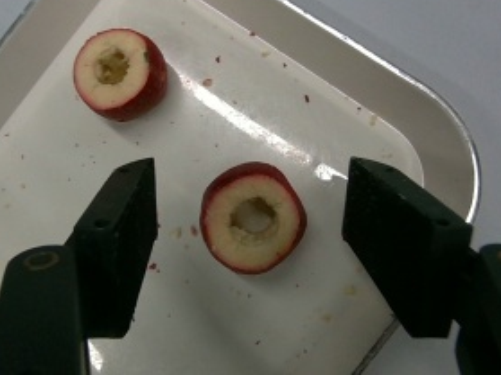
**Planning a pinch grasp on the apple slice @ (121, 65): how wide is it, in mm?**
30 mm

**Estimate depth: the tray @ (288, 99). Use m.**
0.128 m

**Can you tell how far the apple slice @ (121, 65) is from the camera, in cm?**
12.7 cm

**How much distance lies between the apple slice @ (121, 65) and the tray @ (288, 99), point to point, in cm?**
5.6 cm

